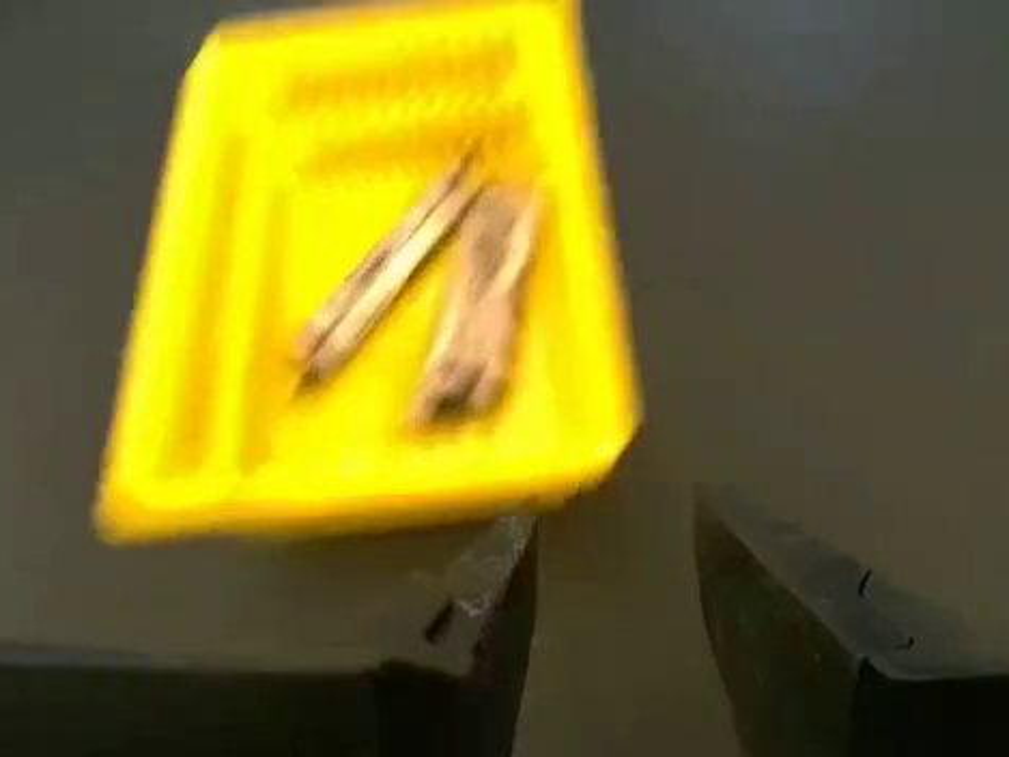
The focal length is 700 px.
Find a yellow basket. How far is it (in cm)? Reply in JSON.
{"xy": [340, 100], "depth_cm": 22.2}
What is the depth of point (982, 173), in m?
0.232
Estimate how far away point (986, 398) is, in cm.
19.8
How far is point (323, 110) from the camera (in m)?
0.225
